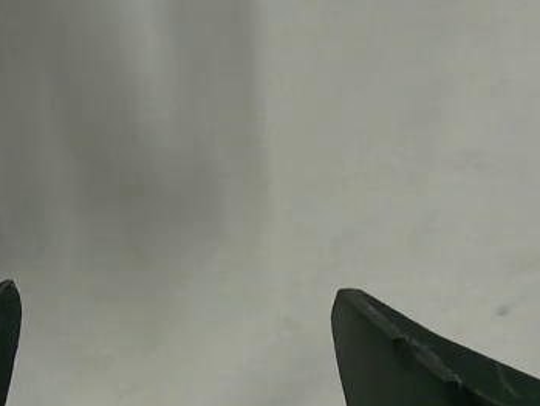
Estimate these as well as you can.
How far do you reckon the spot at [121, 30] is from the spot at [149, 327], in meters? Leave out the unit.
0.097
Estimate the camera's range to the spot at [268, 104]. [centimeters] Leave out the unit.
18.4
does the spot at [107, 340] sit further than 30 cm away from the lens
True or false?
False.
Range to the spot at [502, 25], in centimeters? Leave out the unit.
20.3
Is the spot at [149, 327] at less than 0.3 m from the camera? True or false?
True.
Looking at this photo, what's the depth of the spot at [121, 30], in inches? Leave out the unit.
6.3
